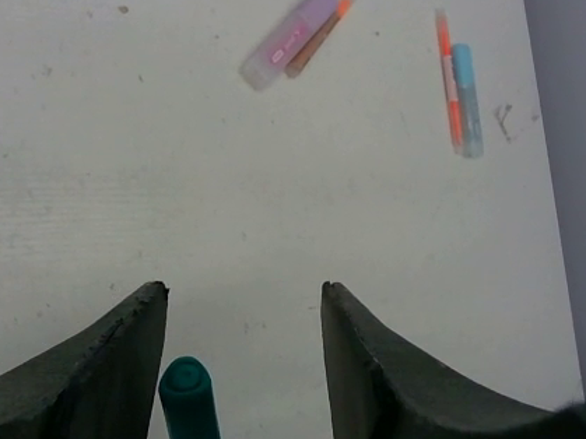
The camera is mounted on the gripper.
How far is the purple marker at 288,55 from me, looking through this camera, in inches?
roughly 16.5 inches
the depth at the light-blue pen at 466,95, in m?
roughly 0.564 metres
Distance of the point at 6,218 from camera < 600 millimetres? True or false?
true
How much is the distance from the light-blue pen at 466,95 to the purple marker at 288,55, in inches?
roughly 9.2 inches
